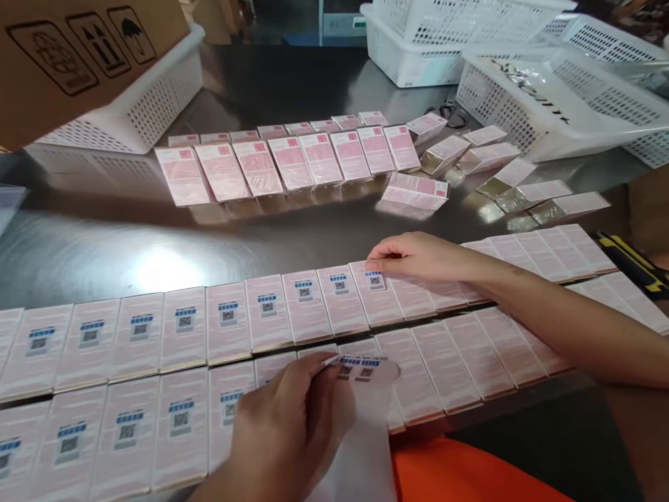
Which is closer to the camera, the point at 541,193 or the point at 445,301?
the point at 445,301

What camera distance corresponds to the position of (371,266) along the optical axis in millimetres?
258

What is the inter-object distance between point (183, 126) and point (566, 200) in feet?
2.510

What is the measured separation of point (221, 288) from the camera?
25.8 cm

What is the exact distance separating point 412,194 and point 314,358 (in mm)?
333

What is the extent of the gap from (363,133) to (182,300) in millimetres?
414

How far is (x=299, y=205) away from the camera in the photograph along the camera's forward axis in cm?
40.8

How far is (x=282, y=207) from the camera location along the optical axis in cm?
39.7

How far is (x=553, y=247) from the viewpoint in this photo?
0.320 metres

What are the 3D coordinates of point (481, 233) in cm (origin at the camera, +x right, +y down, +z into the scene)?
(31.5, -5.0, 46.3)

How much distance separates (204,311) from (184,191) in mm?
225

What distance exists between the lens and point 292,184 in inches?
13.67

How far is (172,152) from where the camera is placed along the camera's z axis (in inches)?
11.80

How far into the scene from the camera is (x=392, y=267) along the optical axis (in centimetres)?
23.8

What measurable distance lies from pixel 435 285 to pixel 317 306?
148 millimetres

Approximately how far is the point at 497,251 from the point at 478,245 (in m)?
0.028

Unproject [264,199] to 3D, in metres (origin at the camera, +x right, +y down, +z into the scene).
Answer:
(-0.122, -0.120, 0.384)

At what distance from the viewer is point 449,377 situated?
231 mm

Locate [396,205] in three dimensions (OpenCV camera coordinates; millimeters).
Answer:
(116, -111, 401)

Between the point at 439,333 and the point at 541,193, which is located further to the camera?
the point at 541,193
